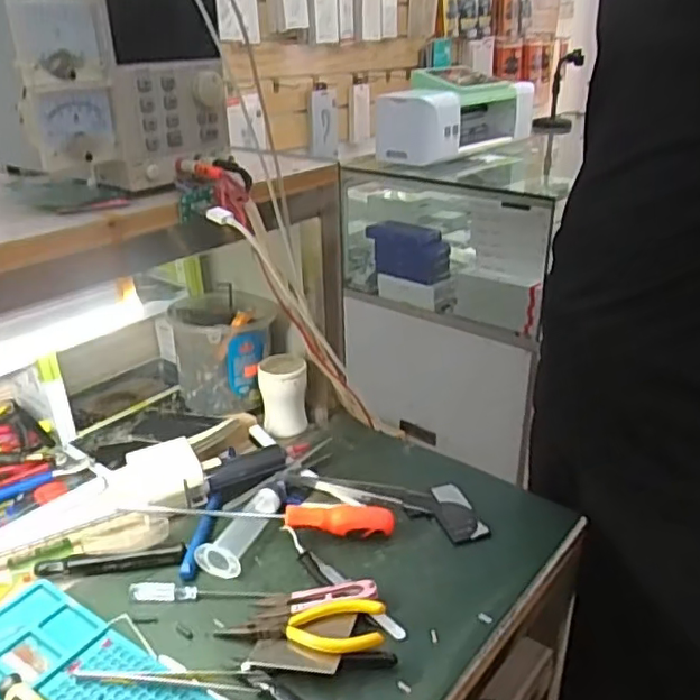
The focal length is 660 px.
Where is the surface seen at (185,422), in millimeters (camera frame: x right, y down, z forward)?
(-192, 85, 775)

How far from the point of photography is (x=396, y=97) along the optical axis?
1366 millimetres

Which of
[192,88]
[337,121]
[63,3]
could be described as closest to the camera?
[63,3]

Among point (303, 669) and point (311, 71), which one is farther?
point (311, 71)

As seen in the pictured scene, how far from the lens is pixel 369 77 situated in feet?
7.097

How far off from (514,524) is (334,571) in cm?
17.3

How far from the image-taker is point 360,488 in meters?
0.655

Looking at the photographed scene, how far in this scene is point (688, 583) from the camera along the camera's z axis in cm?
56.9

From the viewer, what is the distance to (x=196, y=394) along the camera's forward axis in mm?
780

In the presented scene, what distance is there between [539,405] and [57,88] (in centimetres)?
53.5

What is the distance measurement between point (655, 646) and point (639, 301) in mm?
333

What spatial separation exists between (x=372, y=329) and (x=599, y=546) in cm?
97.1

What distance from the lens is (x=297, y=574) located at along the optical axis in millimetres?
565

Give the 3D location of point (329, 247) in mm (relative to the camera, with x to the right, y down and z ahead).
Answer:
(-22, -107, 691)

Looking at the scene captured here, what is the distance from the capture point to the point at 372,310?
1539 millimetres

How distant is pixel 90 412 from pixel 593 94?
660 mm

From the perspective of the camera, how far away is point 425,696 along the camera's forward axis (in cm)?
46.3

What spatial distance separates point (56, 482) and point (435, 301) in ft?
2.998

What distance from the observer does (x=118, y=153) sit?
0.512m

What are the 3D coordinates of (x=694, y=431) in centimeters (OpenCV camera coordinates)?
(28.0, 6.6, 53.8)

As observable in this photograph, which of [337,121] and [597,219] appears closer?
[597,219]

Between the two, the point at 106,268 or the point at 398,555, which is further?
the point at 398,555

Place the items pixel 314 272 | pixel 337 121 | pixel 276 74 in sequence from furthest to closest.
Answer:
1. pixel 337 121
2. pixel 276 74
3. pixel 314 272
